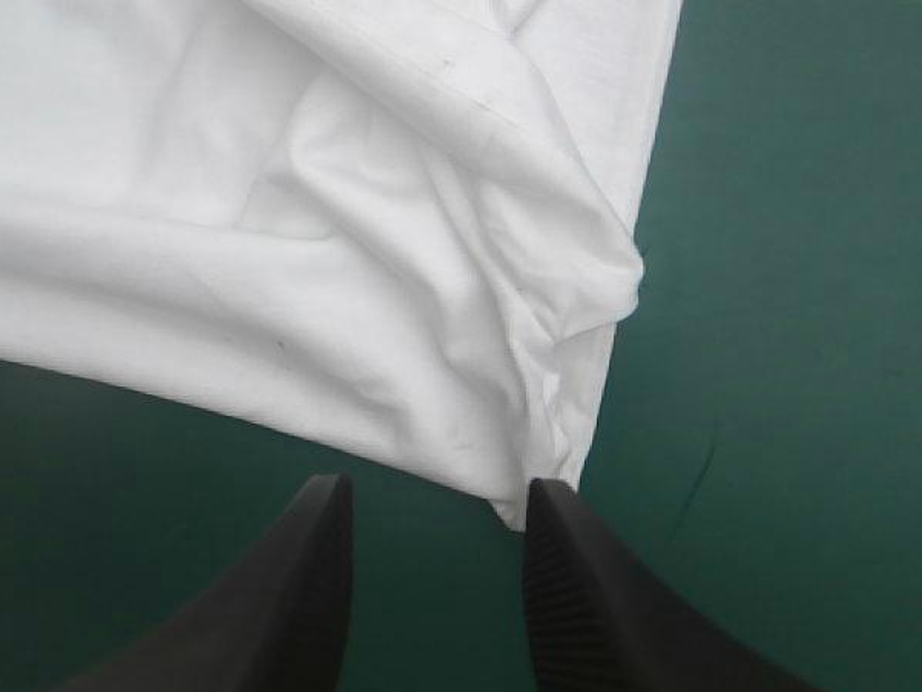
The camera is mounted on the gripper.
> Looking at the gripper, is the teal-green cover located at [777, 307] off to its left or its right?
right
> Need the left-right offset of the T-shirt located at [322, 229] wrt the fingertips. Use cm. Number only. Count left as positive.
+3.7
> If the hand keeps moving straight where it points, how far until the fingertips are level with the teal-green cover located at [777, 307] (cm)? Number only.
12.6
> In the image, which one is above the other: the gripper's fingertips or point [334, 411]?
point [334, 411]
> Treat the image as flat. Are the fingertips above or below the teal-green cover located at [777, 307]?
below
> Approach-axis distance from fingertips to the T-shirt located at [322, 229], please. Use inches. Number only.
5.5
